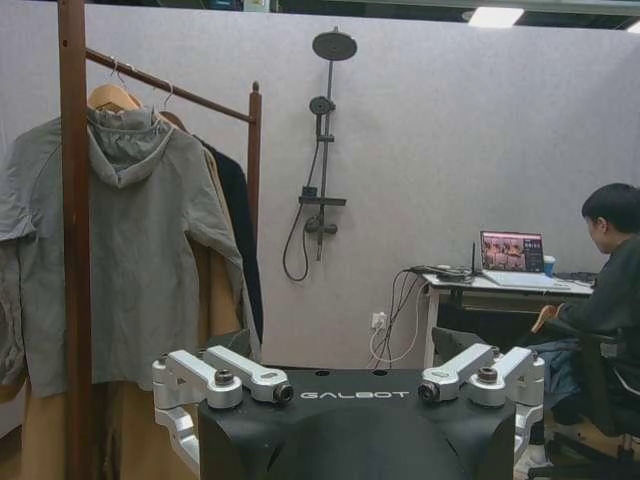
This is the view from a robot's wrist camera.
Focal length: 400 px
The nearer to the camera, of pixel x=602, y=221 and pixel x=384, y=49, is pixel x=602, y=221.
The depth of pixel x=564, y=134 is two hundred thirty-one centimetres.
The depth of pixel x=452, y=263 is two hundred forty-one centimetres.
